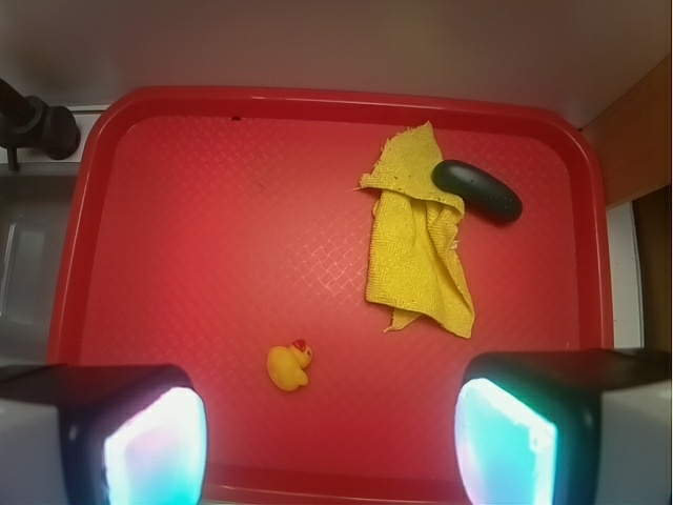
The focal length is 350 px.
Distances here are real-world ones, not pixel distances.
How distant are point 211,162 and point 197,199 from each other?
0.033m

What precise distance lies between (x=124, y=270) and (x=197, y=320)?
0.072 meters

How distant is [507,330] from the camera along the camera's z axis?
0.252 m

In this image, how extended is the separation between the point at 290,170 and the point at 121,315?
0.174 m

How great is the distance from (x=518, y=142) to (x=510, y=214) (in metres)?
0.073

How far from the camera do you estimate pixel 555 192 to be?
27.3 cm

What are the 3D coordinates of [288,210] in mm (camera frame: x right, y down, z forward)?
(-24, -37, 273)

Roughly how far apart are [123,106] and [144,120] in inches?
0.83

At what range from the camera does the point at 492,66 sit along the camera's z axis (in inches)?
9.56

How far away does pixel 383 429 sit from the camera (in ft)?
0.795

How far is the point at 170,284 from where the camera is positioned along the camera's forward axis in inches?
10.46

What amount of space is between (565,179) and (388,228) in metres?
0.160

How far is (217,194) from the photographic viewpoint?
278 mm

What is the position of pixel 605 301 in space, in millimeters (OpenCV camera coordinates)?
(211, 32, 241)

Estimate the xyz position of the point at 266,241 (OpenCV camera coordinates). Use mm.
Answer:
(-41, -13, 269)

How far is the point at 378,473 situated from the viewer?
23.8 cm

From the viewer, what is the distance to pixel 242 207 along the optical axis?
27.5 centimetres

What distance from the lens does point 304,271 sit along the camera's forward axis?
0.264 meters
